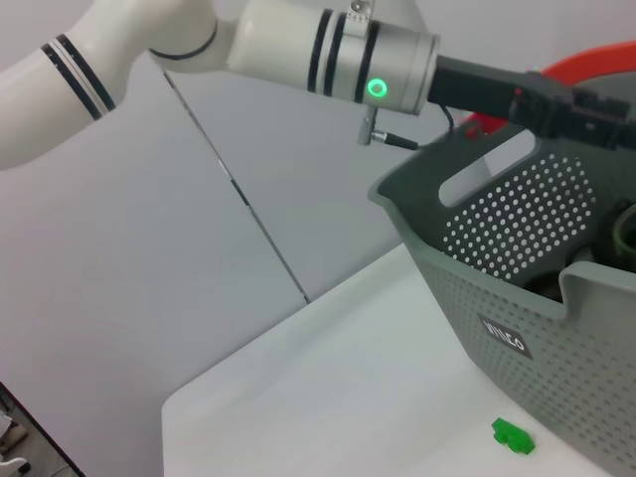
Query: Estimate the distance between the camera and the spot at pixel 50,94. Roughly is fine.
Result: 39 cm
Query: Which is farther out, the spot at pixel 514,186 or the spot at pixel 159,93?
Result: The spot at pixel 159,93
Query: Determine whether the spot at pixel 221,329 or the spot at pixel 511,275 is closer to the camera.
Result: The spot at pixel 511,275
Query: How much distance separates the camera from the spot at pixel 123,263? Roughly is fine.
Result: 77 cm
